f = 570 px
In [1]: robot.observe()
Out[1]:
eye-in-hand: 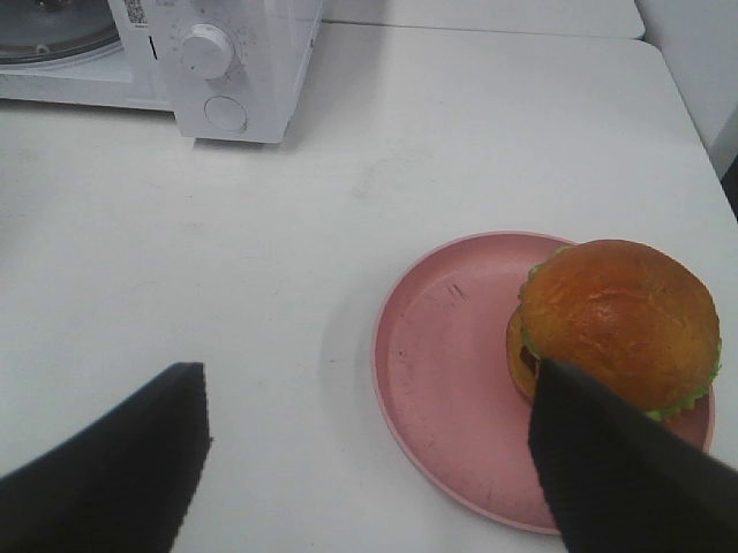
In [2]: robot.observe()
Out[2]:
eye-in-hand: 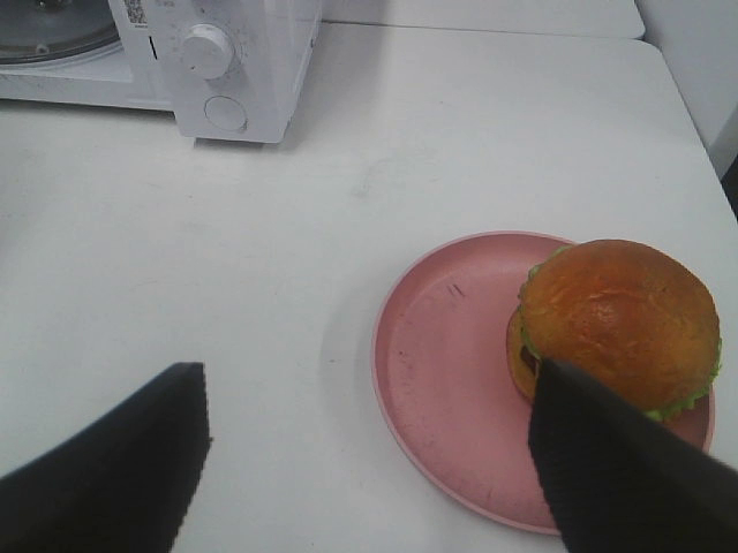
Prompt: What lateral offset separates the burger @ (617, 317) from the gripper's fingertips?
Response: Right: 11.9 centimeters.

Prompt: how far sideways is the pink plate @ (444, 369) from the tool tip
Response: Right: 5.6 centimeters.

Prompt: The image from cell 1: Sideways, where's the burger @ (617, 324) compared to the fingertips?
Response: Right: 11.8 centimeters.

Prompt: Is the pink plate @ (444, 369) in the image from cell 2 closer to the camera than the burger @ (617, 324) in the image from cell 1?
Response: No.

